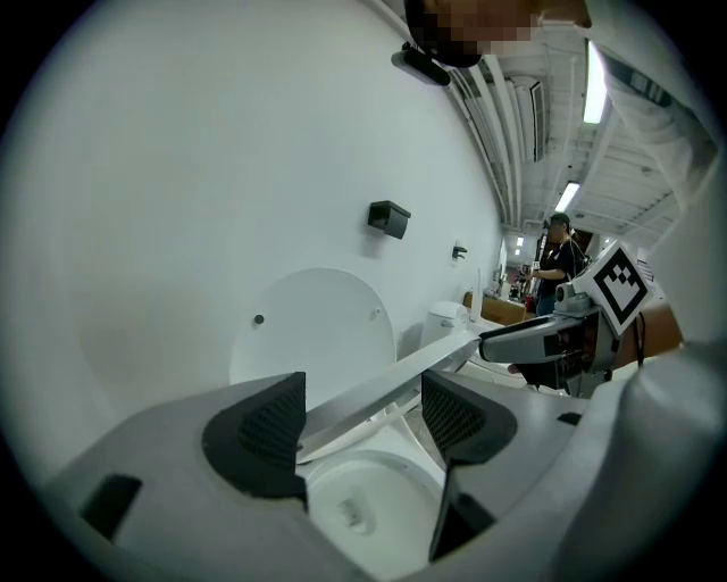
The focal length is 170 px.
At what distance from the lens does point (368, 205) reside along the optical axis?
0.70 m

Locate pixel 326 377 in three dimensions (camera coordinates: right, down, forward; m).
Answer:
(-0.075, 0.188, 0.338)

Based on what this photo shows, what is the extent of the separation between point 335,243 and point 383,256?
0.29 metres

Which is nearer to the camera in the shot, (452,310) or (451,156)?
(452,310)

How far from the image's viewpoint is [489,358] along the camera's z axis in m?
0.15

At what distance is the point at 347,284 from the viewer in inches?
14.01

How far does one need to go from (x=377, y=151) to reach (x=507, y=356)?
33.88 inches

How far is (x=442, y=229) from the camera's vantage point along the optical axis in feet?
3.99

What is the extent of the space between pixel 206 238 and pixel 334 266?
1.437ft

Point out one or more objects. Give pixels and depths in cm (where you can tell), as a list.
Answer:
- person (558, 256)
- round lid (319, 324): 32.7 cm
- black box (390, 217): 65.8 cm

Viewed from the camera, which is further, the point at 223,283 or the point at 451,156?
the point at 451,156

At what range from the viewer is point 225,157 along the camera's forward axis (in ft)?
1.05

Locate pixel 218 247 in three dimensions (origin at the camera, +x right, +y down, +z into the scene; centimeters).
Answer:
(-39.4, -11.8, 38.4)

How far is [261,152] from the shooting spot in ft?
1.24

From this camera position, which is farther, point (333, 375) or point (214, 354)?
point (214, 354)

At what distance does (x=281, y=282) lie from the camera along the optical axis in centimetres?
27.7

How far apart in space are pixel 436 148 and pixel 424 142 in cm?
18.2

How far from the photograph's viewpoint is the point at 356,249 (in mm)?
713
